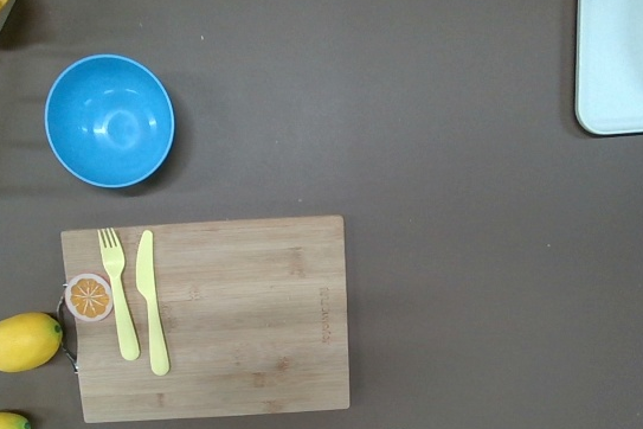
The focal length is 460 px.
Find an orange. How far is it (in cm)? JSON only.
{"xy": [88, 292], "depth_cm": 53.9}
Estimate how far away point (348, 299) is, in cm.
56.1
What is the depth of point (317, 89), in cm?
52.7
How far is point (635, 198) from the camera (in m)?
0.550
